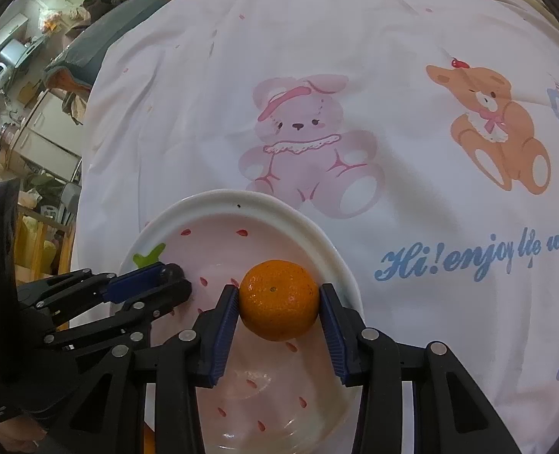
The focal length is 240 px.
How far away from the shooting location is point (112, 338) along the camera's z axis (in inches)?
3.38

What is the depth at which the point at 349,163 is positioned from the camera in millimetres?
150

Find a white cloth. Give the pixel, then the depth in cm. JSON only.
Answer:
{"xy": [218, 102], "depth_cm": 20.6}

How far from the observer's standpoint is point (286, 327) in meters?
0.100

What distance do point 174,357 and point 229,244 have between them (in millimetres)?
110

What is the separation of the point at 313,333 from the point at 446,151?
145mm

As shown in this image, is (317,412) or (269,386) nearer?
(317,412)

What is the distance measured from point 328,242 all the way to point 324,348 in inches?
2.43

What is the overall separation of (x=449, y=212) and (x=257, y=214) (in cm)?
12.1

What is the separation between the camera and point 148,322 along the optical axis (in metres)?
0.111

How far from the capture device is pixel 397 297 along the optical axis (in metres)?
0.115

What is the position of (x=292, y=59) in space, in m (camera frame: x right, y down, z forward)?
(0.014, -0.177, 0.203)

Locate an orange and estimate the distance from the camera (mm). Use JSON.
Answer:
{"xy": [277, 299], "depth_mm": 102}

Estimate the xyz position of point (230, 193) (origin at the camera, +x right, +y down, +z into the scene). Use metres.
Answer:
(-0.033, -0.023, 0.159)

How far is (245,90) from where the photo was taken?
8.39 inches

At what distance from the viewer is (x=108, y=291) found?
0.125 m

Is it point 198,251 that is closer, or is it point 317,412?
point 317,412

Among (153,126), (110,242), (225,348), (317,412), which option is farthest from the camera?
(153,126)

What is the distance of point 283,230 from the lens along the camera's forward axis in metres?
0.145
